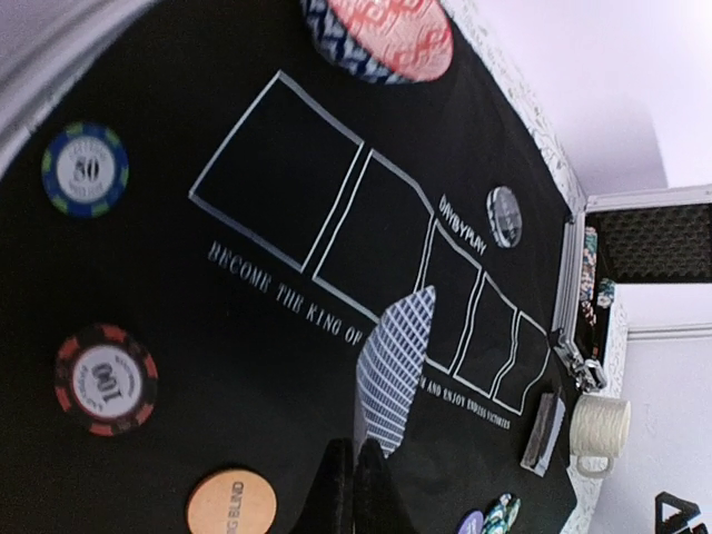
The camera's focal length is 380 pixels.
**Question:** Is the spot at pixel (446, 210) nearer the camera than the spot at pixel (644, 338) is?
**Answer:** Yep

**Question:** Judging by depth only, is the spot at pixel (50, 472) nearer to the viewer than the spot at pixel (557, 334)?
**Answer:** Yep

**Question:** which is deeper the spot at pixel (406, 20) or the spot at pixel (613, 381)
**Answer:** The spot at pixel (613, 381)

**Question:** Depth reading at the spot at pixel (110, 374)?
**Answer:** 11.2 centimeters

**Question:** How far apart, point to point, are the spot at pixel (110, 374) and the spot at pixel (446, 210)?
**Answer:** 25.2 centimeters

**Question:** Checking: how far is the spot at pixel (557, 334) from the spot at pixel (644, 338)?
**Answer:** 73.5 centimeters

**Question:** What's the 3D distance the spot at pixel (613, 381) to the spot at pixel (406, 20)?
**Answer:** 85.7 centimeters

